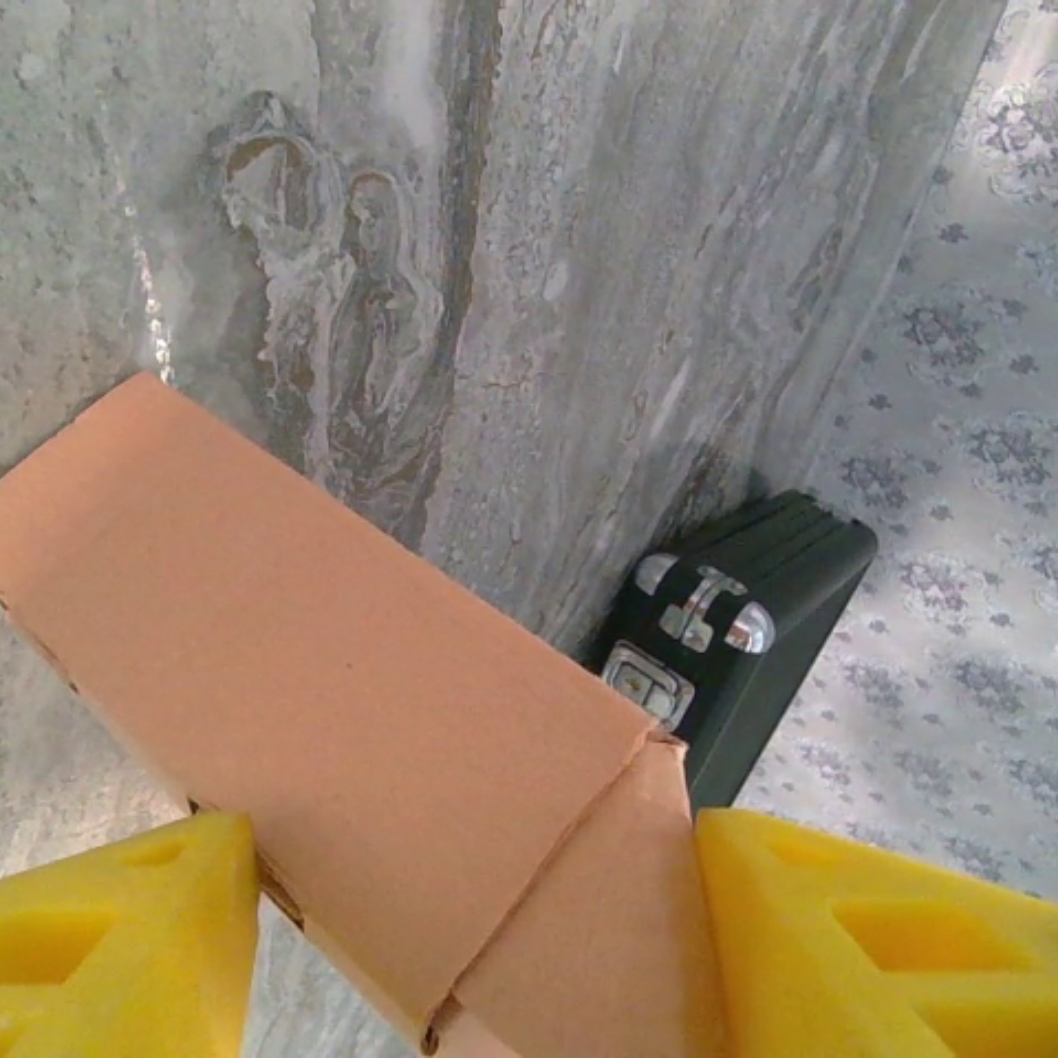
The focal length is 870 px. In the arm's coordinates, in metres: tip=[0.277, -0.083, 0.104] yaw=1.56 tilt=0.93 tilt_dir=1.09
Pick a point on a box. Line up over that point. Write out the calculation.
Box: at (468, 810)
Spot straight below the gripper: (468, 855)
Offset right in the image ≈ 0.002 m
Offset up in the image ≈ 0.006 m
Image right, in the arm's axes = (cos(yaw), sin(yaw)) = (cos(1.56), sin(1.56)) = (0.011, 1.000)
Image up, in the arm's axes = (-sin(yaw), cos(yaw)) = (-1.000, 0.011)
Move = offset right × image right + offset up × image up = 0.002 × (0.011, 1.000) + 0.006 × (-1.000, 0.011) = (-0.006, 0.002) m
Target = tip + move = (0.277, -0.083) + (-0.006, 0.002) = (0.271, -0.081) m
Length of the move = √((-0.006)² + 0.002²) = 0.006 m
Lined up before moving (within 0.02 m)? 0.006 < 0.02, so yes
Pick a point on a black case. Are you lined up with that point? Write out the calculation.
Black case: at (713, 649)
Spot straight below the gripper: (468, 855)
Offset right in the image ≈ 0.196 m
Offset up in the image ≈ -0.204 m (measured parallel to the ground, though from here the point appears above the landing spot)
Image right, in the arm's axes = (cos(yaw), sin(yaw)) = (cos(1.56), sin(1.56)) = (0.011, 1.000)
Image up, in the arm's axes = (-sin(yaw), cos(yaw)) = (-1.000, 0.011)
Move = offset right × image right + offset up × image up = 0.196 × (0.011, 1.000) + (-0.204) × (-1.000, 0.011) = (0.206, 0.194) m
Target = tip + move = (0.277, -0.083) + (0.206, 0.194) = (0.483, 0.111) m
Length of the move = √(0.206² + 0.194²) = 0.283 m
Lined up (within 0.02 m)? 0.283 ≥ 0.02, so no
